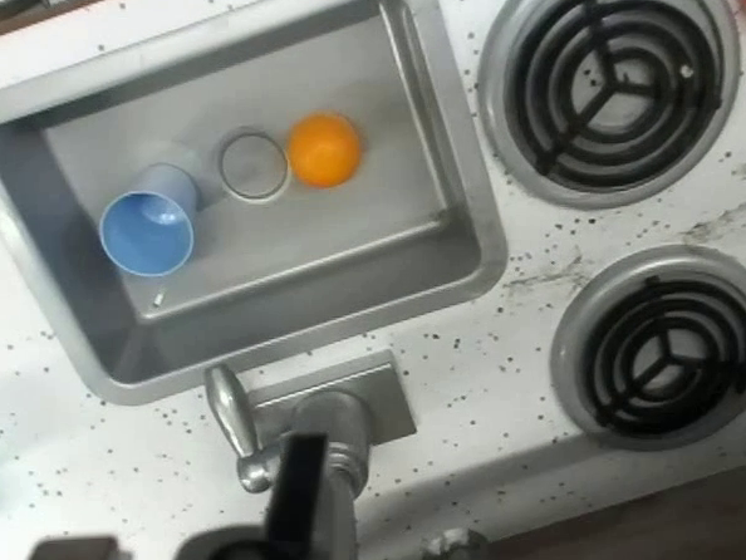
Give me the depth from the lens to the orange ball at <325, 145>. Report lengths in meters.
0.501m.

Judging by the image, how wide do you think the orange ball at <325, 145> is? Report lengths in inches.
1.6in.

